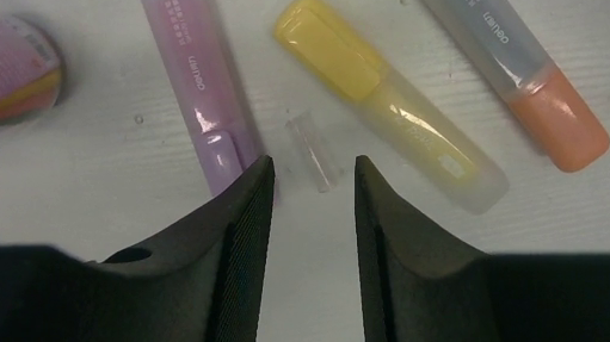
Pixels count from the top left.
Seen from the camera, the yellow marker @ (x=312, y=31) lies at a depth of 17.4cm.
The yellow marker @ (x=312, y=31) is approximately 2.3cm in width.
